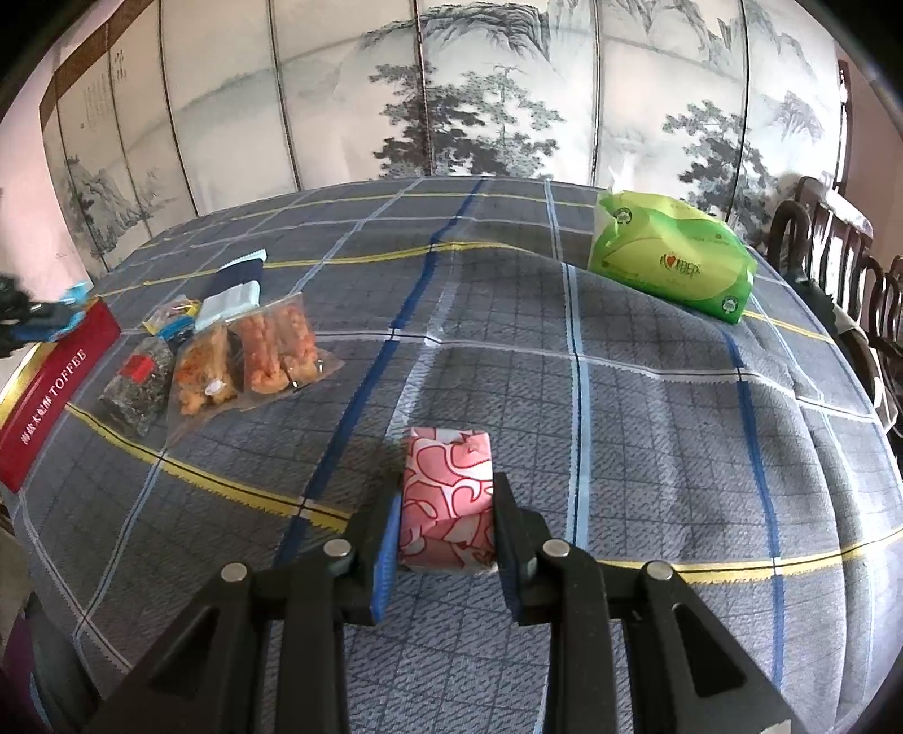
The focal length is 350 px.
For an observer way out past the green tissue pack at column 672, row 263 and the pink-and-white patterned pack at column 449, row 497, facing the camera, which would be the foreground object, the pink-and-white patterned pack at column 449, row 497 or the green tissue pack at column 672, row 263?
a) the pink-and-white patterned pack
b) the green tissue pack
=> b)
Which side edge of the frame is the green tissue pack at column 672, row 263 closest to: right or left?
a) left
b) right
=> b)
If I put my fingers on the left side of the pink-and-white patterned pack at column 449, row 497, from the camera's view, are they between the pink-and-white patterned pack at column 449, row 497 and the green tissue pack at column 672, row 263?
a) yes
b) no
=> b)
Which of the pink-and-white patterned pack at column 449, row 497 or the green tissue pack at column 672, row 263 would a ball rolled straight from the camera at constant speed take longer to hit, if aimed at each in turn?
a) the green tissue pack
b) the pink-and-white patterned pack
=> a)
